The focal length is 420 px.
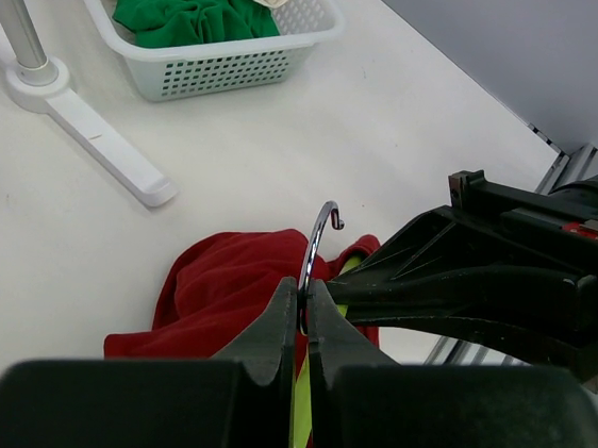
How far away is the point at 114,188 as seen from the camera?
417mm

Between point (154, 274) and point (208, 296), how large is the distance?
0.427ft

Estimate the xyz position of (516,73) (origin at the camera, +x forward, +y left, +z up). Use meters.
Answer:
(0.704, -0.375, 0.258)

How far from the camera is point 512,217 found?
175 millimetres

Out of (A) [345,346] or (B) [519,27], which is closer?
(A) [345,346]

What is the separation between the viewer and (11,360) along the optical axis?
32.7 centimetres

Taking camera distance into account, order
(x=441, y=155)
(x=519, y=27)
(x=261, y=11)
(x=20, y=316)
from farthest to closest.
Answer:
(x=519, y=27), (x=441, y=155), (x=261, y=11), (x=20, y=316)

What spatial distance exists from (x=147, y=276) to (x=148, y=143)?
5.96 inches

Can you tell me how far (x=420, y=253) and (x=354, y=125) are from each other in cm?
37.5

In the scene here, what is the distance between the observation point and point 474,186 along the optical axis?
0.212 metres

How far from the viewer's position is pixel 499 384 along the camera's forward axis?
0.032 metres

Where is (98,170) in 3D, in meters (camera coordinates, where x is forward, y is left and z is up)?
(0.421, 0.201, 0.053)

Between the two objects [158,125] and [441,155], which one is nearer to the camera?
[158,125]

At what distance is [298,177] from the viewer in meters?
0.487

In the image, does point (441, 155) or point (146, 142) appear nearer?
point (146, 142)

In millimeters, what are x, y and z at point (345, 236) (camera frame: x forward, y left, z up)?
(468, -52, -15)

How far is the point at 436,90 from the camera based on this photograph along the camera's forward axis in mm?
639

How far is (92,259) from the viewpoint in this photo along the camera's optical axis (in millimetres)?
380

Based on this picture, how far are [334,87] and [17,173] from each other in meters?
0.388

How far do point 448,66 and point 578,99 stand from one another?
0.220 m

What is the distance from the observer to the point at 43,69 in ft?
1.343

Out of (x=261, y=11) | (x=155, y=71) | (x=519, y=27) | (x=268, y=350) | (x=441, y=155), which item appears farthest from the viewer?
(x=519, y=27)

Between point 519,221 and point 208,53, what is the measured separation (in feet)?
1.064
